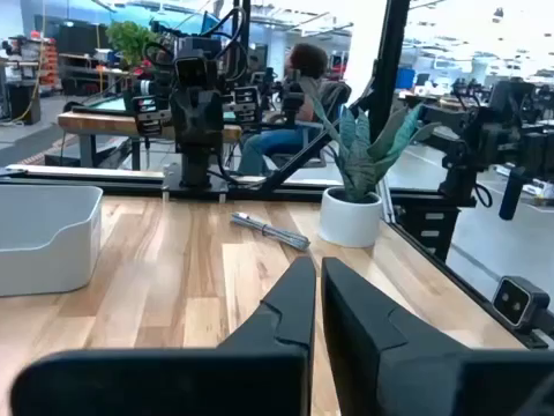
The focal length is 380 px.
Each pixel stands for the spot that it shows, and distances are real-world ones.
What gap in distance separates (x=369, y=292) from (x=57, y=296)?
430 mm

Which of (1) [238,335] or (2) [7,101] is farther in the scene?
(2) [7,101]

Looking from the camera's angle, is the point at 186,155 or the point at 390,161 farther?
the point at 186,155

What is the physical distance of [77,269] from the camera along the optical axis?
0.431 m

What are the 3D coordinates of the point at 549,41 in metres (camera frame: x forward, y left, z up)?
(4.363, -3.312, 2.024)

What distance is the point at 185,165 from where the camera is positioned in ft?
2.434

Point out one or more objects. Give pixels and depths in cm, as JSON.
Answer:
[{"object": "grey open bin", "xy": [0, 236], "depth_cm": 49.0}]

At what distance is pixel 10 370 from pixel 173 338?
0.131m

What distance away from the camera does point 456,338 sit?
40.1 centimetres

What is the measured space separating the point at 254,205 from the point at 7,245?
0.398m

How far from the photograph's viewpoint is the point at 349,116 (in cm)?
64.1

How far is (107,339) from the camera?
0.359 metres

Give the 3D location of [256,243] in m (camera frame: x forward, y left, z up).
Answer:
(0.581, 0.031, -0.054)

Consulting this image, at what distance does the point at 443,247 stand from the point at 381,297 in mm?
878

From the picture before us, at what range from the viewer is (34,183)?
0.705 meters

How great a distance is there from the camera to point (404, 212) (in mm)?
833

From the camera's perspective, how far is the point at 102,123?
161.7 cm
